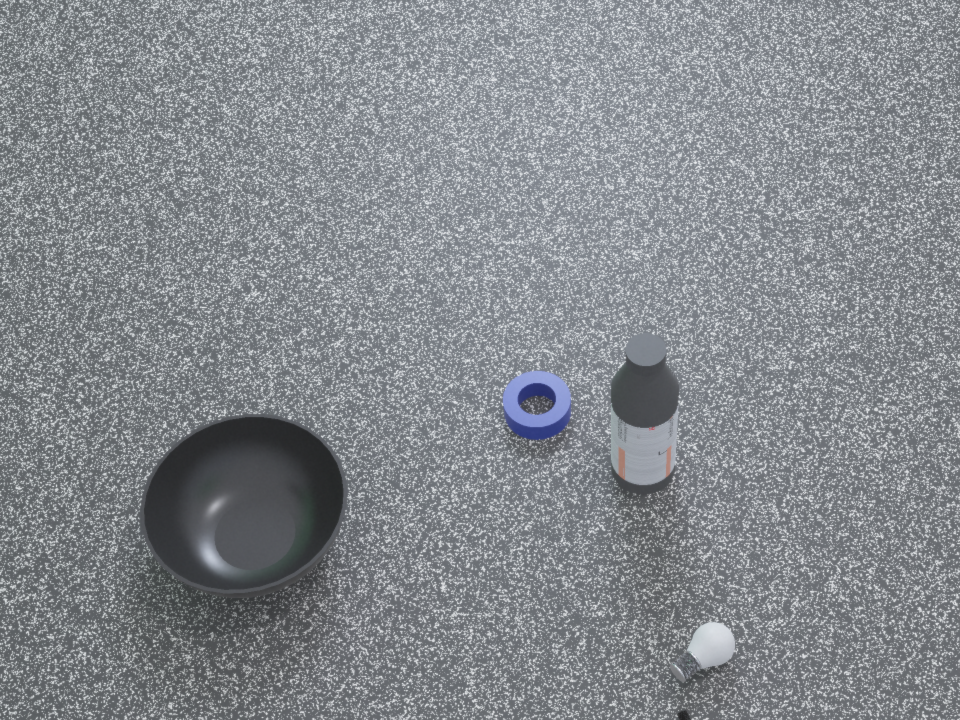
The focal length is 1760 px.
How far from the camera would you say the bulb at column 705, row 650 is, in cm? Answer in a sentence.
It's about 131 cm away.
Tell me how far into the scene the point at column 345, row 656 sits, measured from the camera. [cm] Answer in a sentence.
It's 135 cm away.
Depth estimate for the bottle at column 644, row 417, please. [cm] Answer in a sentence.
I'd estimate 133 cm.
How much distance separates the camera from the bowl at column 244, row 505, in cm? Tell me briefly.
Somewhere near 143 cm.
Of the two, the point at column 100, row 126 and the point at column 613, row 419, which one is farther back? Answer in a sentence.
It would be the point at column 100, row 126.
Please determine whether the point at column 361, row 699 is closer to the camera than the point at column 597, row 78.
yes
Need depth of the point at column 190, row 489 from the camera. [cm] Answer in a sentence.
It's 142 cm away.
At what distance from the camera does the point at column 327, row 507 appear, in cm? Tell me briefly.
Around 140 cm.
